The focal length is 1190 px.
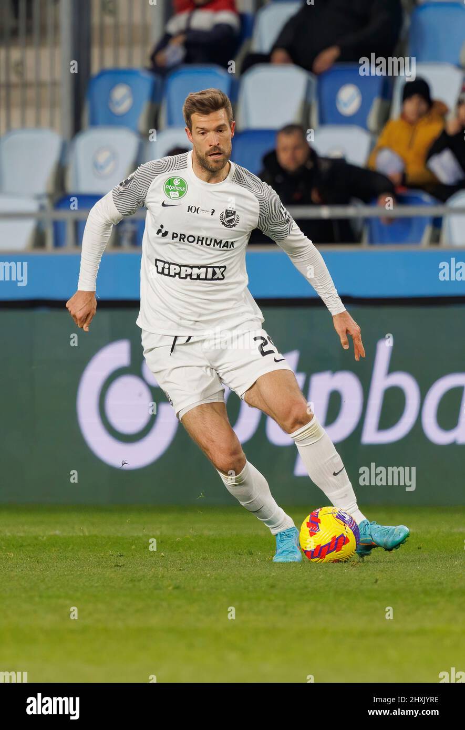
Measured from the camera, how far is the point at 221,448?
19.4 feet

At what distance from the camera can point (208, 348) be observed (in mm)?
6082

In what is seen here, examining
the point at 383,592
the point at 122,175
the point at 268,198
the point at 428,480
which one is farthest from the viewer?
the point at 122,175

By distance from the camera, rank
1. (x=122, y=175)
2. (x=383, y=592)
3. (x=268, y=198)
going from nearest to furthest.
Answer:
1. (x=383, y=592)
2. (x=268, y=198)
3. (x=122, y=175)

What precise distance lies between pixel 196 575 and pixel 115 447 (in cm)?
371

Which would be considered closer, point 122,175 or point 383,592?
point 383,592

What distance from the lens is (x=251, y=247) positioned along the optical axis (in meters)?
9.55

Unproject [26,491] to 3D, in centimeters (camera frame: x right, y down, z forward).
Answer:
(-162, 99, 930)

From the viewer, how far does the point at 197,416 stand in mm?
6016

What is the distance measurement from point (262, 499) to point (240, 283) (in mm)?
1124

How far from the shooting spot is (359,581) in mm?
5215

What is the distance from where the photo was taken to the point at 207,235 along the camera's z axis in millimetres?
5992

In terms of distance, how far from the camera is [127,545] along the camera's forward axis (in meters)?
7.18

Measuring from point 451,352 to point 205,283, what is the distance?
11.6 feet

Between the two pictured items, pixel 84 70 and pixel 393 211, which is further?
pixel 84 70

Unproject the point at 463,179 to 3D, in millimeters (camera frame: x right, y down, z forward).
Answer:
(2042, -1636, 10492)

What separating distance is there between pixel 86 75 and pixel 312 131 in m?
3.73

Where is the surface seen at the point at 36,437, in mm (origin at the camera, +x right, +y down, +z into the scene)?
(-1538, 571, 9320)

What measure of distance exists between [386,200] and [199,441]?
4.73 meters

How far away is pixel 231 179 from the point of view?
6.09 m

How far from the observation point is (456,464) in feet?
29.1

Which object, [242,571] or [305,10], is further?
[305,10]

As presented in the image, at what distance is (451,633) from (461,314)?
5.23 metres
